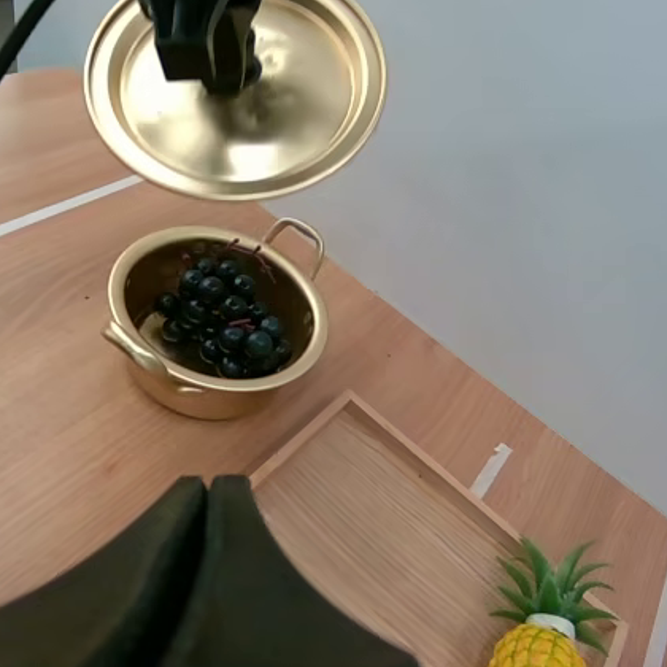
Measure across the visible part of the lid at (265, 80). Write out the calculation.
Real size ≈ 17.2 cm
Edges: (92, 118), (382, 55)
Size in the image = √((382 - 92)² + (118 - 55)²) = 297 px
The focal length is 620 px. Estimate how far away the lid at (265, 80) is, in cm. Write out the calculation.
Depth = focal length · real size / size in the image = 620 · 17.2 / 297 = 35.9 cm
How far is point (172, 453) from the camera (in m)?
0.442
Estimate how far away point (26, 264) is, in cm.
51.9
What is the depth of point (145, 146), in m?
0.336
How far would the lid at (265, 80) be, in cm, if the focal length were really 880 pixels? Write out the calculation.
Depth = focal length · real size / size in the image = 880 · 17.2 / 297 = 51.0 cm
